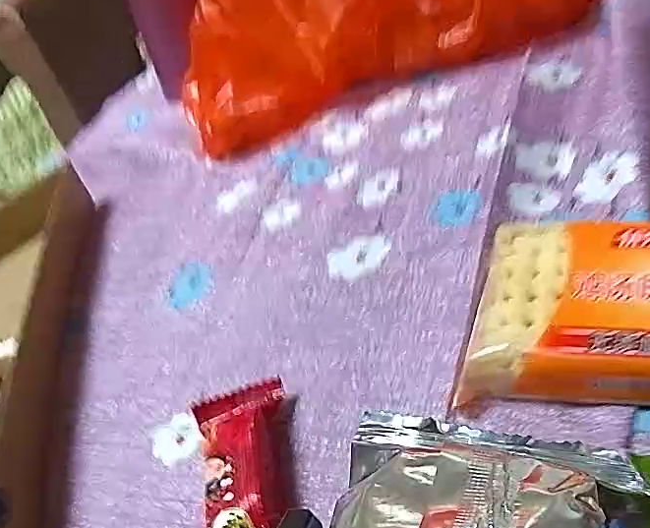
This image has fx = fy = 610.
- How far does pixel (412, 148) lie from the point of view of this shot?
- around 28.0 centimetres
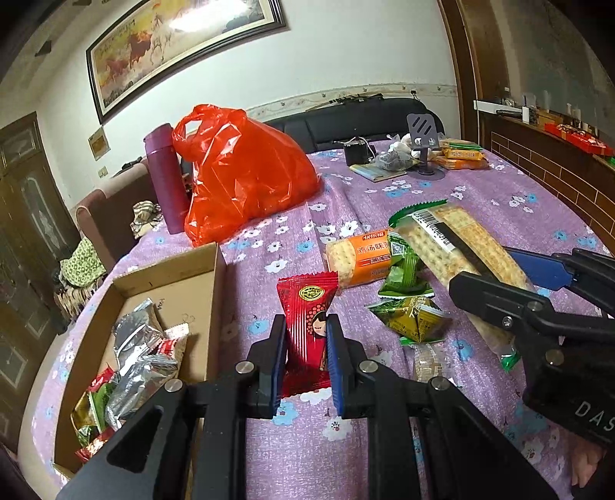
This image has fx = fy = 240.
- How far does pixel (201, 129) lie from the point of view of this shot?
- around 33.1 centimetres
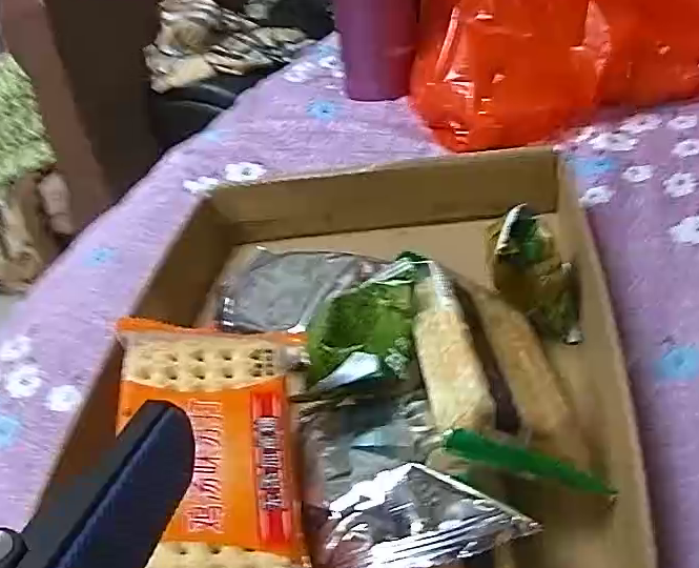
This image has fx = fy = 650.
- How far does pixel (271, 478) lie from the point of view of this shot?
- around 18.6 centimetres
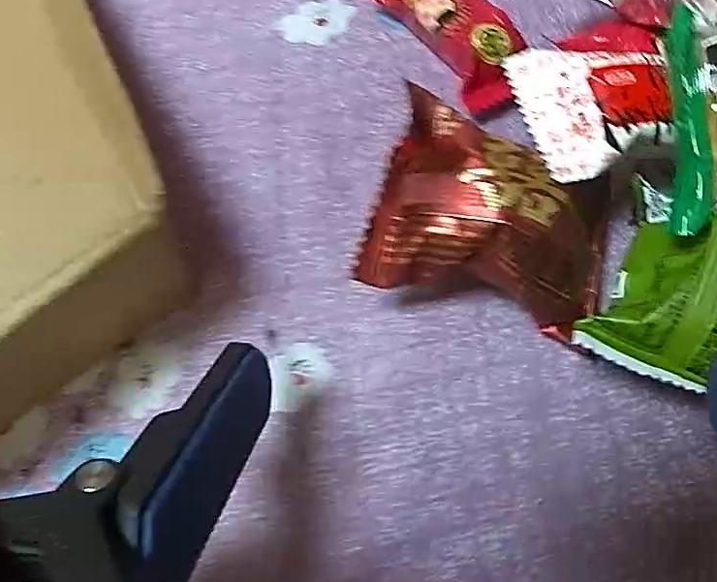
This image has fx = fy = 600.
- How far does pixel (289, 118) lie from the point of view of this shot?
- around 17.7 centimetres
